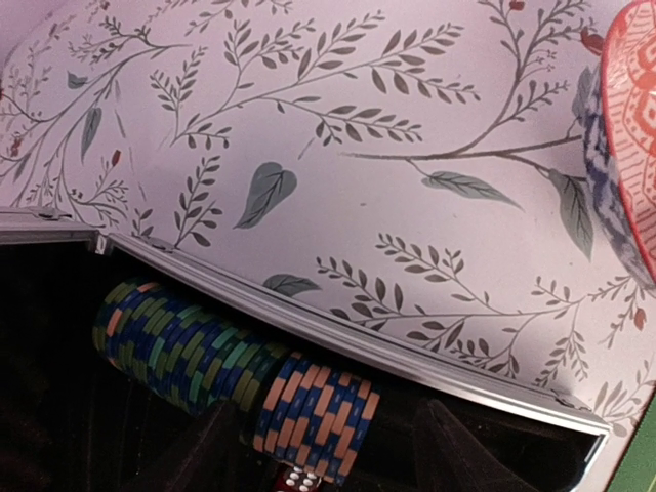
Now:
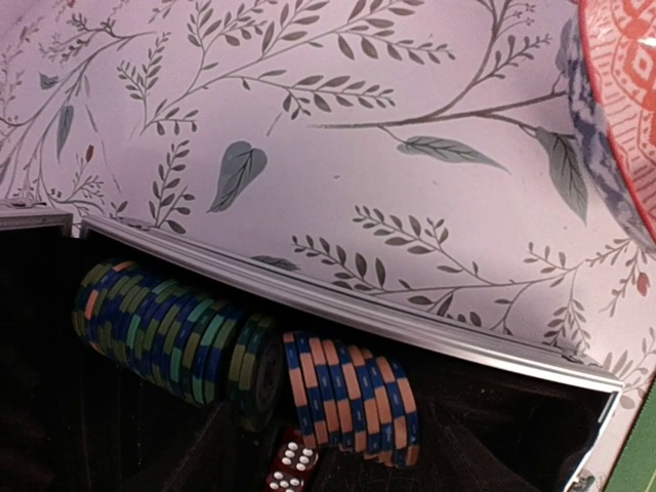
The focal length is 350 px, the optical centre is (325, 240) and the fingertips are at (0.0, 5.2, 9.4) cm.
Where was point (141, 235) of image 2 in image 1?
[165, 257]
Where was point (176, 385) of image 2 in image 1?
[193, 405]
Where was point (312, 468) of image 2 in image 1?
[314, 489]
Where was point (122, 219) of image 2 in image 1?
[147, 239]
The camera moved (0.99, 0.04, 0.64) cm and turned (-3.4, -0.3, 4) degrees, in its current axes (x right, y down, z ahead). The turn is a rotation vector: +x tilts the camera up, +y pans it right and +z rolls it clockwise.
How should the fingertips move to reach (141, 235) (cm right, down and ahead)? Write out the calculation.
Match in image 1: (165, 257)
Lens distortion: too large to triangulate
Depth ≈ 11.0 cm
Right of the camera ≈ -6.3 cm
Down from the camera ≈ -0.2 cm
From the fingertips = (right, down, depth) − fingertips = (-6.3, -0.2, 11.0) − (0.0, 5.2, 9.4) = (-6.3, -5.4, 1.6) cm
Would the fingertips close on that exact spot? no
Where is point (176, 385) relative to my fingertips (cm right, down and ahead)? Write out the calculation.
Match in image 1: (193, 405)
Lens distortion: too large to triangulate
Depth ≈ 9.5 cm
Right of the camera ≈ -4.6 cm
Down from the camera ≈ 4.5 cm
From the fingertips = (right, down, depth) − fingertips = (-4.6, 4.5, 9.5) − (0.0, 5.2, 9.4) = (-4.6, -0.7, 0.1) cm
Would the fingertips close on that exact spot? maybe
